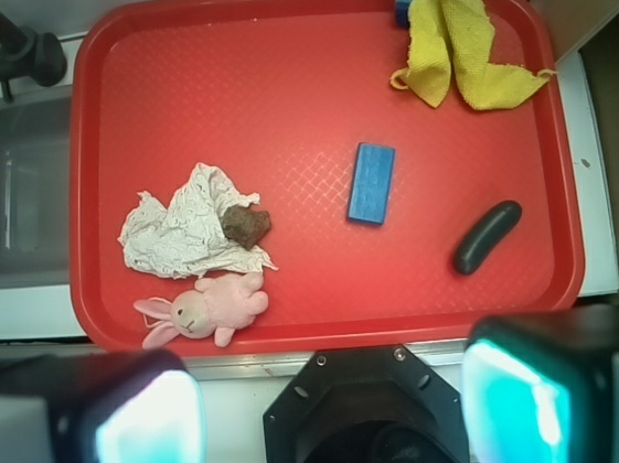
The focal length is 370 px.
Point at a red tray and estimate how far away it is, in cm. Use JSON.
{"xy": [298, 72], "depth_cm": 30.2}
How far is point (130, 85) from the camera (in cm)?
29.8
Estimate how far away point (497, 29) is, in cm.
30.8
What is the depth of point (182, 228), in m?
0.27
